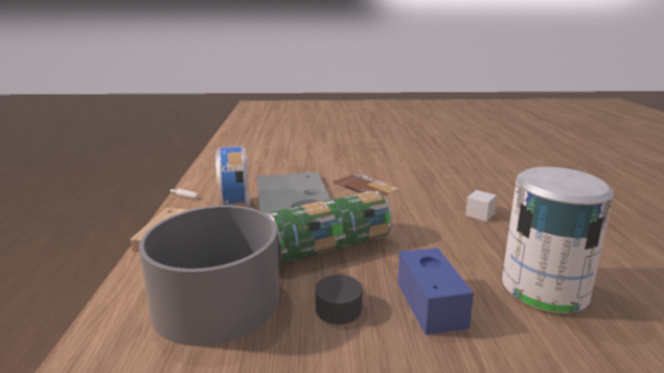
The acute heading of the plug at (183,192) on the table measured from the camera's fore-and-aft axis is 64°.
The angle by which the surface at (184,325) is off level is 90°.
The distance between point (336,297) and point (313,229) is 8.6 centimetres.
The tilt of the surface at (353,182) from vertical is 90°.
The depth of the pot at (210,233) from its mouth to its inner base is 6.4 centimetres.
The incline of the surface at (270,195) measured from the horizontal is 0°.
